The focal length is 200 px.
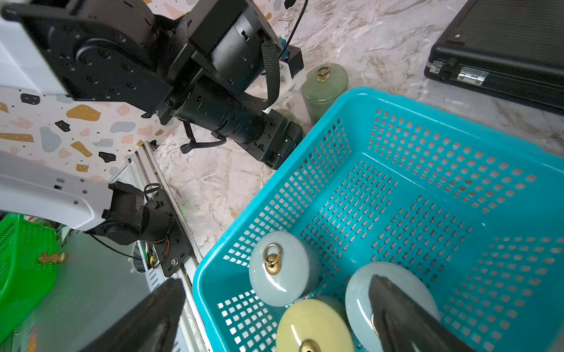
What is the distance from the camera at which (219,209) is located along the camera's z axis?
0.42 m

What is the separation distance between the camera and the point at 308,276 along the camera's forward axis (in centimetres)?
22.8

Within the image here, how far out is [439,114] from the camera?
0.23 metres

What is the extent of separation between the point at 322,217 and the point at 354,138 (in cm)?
13.1

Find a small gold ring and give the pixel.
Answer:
[271, 259]

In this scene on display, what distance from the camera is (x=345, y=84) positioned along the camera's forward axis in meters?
0.32

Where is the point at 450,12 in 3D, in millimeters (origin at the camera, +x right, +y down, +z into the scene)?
(346, -303, 394)

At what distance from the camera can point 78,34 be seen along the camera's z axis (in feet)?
0.43

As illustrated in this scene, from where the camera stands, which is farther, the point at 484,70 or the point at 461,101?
the point at 461,101

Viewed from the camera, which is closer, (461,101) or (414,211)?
(414,211)

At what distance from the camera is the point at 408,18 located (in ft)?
1.40

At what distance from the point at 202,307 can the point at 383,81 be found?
46.9 centimetres

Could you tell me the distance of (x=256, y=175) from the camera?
0.42 m

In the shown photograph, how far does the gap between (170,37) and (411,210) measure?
1.141 feet

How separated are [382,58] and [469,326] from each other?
43.0 cm

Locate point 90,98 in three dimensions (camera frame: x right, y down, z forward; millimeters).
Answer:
(-157, -60, 166)

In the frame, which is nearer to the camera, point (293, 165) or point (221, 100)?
point (221, 100)

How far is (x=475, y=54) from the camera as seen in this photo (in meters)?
0.28
